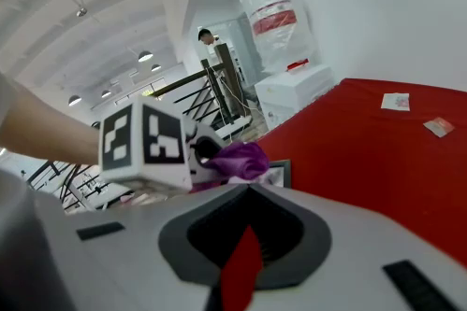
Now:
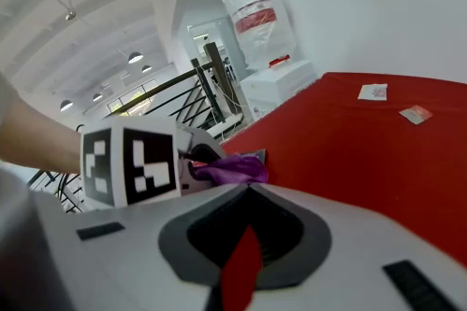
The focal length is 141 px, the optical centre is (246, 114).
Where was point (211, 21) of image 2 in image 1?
[222, 23]
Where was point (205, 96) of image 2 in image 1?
[214, 97]
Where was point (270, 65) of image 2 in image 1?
[288, 69]
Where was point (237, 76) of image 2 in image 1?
[246, 78]
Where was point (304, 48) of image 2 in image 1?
[322, 52]
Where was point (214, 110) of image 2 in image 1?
[223, 111]
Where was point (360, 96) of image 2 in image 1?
[383, 105]
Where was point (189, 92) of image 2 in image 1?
[198, 93]
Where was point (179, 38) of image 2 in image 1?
[189, 39]
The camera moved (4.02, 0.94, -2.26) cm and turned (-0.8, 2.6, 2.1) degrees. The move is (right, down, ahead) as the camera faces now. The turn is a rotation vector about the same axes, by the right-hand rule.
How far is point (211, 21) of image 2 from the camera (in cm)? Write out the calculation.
Same point in image 1: (222, 23)
Lens distortion: too large to triangulate
Depth by eye: about 388.0 cm
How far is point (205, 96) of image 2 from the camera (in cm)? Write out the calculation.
Same point in image 1: (214, 97)
Lens distortion: small
Corrected for the turn = (214, 97) rotated by (0.8, -2.6, -2.1) degrees = (206, 96)
Disparity in x = 206 - 205 = 1 px, too small to triangulate
Depth by eye: about 221.8 cm
